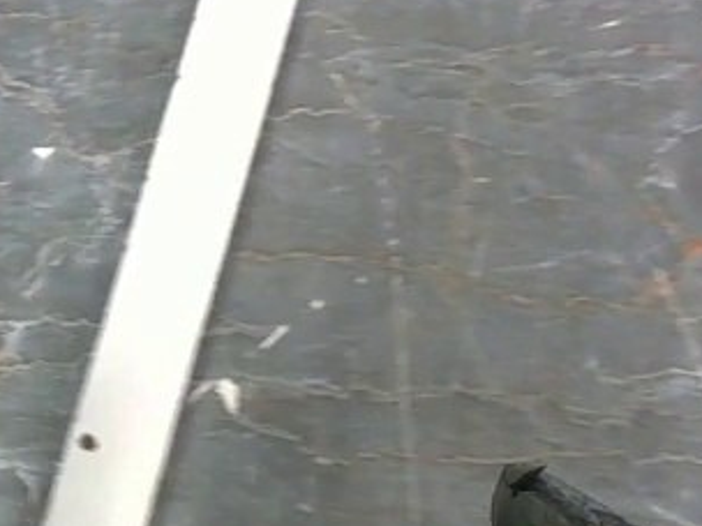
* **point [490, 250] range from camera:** 10.0 in.
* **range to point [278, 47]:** 9.8 in.
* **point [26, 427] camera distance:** 8.3 in.
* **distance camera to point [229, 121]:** 9.5 in.
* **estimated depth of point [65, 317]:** 8.6 in.
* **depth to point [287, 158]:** 9.6 in.
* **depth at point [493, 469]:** 9.5 in.
